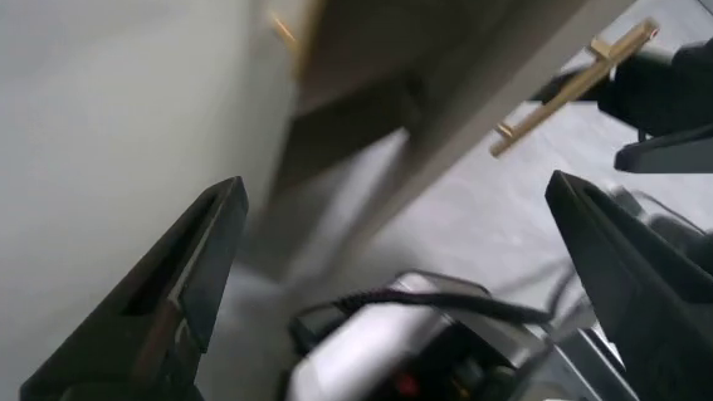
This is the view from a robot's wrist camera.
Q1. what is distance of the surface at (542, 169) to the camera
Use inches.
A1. 44.6 in

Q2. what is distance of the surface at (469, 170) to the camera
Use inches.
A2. 40.8 in

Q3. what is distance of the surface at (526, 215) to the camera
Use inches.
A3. 41.7 in

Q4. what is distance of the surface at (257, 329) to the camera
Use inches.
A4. 29.5 in

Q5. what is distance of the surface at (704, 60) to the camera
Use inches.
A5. 9.9 in

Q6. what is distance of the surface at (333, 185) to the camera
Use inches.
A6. 35.0 in

